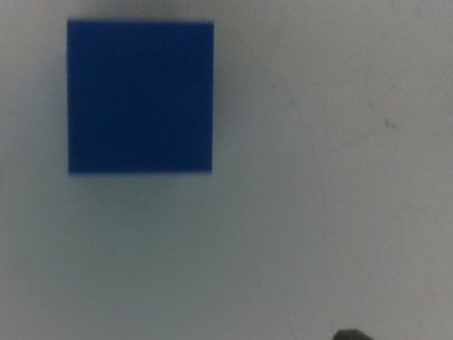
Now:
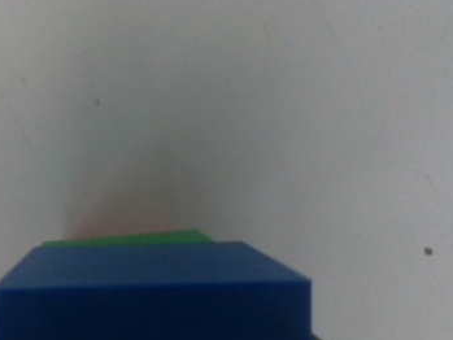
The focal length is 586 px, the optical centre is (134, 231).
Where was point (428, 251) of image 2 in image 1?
out of view
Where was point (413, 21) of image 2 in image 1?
out of view
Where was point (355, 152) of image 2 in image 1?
out of view
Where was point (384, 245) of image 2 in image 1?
out of view
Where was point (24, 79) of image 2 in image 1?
out of view
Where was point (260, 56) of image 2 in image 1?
out of view
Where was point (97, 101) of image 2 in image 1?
out of view
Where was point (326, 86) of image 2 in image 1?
out of view
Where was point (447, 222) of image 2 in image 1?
out of view
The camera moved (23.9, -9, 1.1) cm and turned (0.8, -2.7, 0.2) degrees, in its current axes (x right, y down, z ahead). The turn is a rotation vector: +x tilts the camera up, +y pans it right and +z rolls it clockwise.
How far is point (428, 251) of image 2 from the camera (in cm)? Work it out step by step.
Same point in image 1: out of view, so can't triangulate
Estimated depth ≈ 24.1 cm
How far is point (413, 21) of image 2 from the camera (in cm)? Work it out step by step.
Same point in image 1: out of view, so can't triangulate
Estimated depth ≈ 23.3 cm
